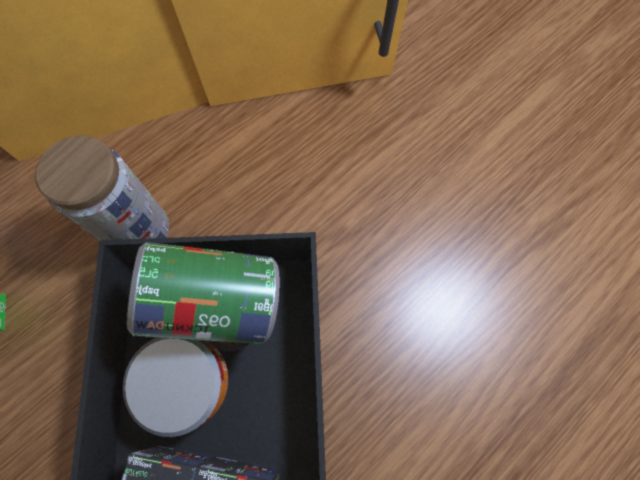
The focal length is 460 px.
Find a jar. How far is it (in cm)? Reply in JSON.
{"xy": [98, 191], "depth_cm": 36.6}
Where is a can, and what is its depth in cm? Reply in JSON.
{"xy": [175, 385], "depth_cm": 39.3}
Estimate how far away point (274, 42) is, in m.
0.484
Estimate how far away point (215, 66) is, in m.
0.499
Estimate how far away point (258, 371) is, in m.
0.458
